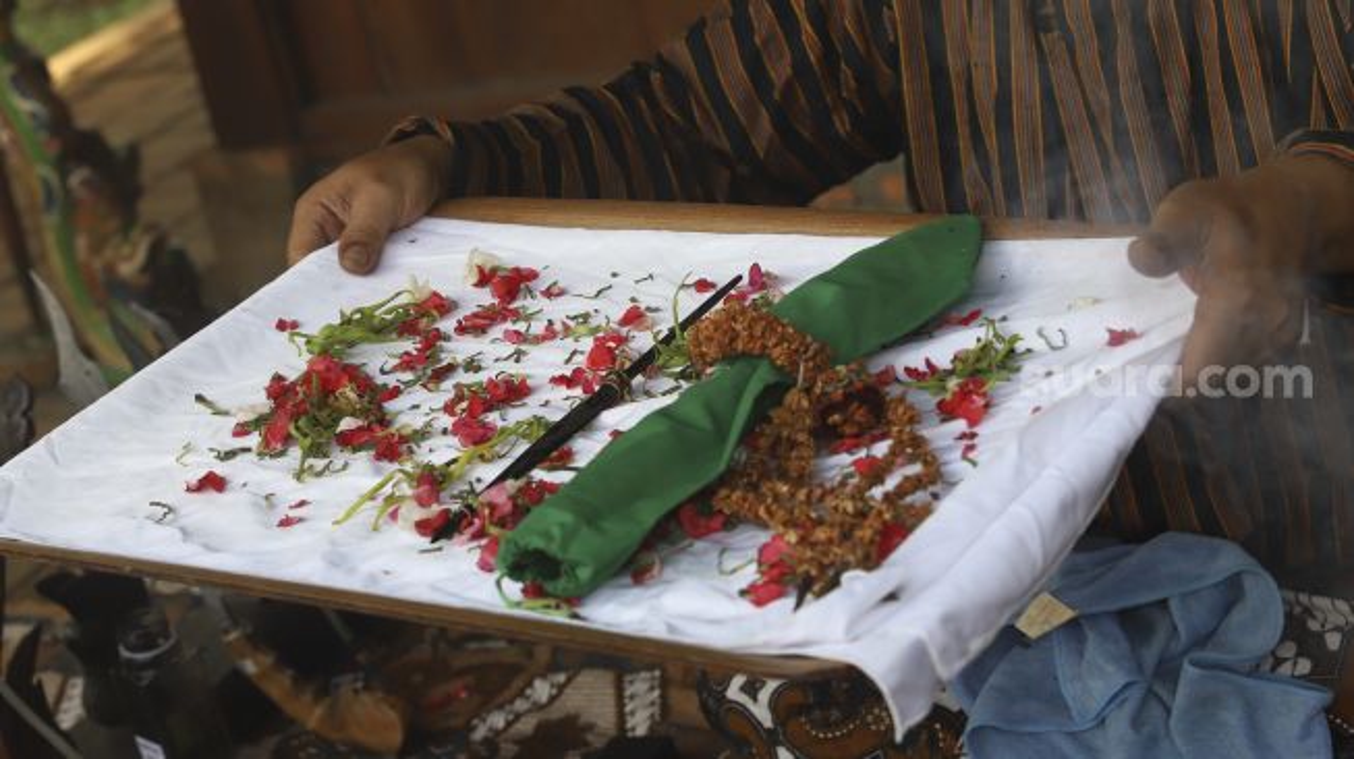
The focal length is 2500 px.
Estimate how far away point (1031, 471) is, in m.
1.25
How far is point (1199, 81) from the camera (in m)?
1.66
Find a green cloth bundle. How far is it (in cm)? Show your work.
Location: (735, 407)
Edges: (515, 577), (975, 220)
Span in pixels = sqrt((975 - 515)^2 + (577 - 220)^2) = 582 px
Actual span ≈ 31.0 cm
Distance = focal length * actual span / span in pixels = 2500 * 31.0 / 582 = 133.2 cm
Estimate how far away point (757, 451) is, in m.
1.34
